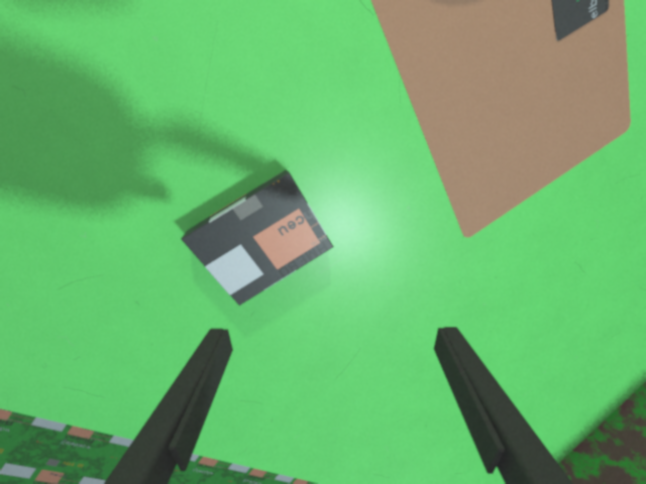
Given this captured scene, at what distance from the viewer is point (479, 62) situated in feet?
0.737

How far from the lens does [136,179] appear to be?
197mm

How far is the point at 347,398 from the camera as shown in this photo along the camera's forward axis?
1.059ft

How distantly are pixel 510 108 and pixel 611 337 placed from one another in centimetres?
40.8

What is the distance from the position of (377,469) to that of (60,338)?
412 mm

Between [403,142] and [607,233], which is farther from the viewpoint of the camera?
[607,233]

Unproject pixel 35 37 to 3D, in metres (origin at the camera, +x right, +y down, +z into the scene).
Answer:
(-0.169, -0.120, 0.160)

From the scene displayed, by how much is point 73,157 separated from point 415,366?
1.246ft

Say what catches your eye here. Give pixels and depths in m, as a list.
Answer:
- box (258, 238): 0.207 m

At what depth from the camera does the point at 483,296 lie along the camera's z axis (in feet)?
1.043

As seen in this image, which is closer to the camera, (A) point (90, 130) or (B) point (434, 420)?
(A) point (90, 130)

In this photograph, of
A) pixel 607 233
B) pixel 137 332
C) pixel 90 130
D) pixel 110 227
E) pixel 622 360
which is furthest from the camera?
pixel 622 360

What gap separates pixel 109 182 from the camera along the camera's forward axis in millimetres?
193

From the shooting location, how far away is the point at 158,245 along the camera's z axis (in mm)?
215

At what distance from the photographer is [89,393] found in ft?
0.801

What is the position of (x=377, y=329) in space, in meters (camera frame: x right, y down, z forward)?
(0.059, 0.095, 0.297)

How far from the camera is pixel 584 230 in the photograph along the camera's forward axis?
1.048ft

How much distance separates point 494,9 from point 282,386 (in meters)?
0.391
